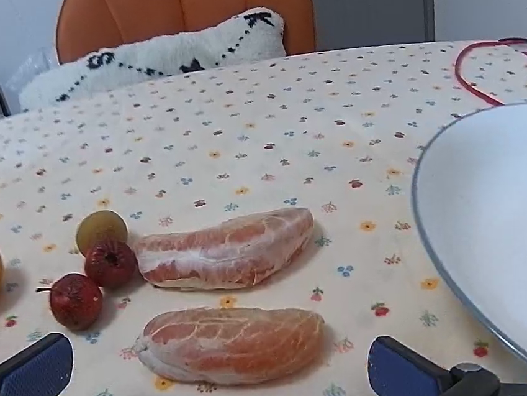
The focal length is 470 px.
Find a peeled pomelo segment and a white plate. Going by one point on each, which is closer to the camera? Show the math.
Peeled pomelo segment: at (220, 345), depth ≈ 15.7 cm
White plate: at (523, 197), depth ≈ 20.3 cm
Depths: 15.7 < 20.3
Closer to the camera: peeled pomelo segment
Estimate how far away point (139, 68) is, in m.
0.735
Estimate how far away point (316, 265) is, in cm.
20.9
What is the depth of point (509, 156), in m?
0.211
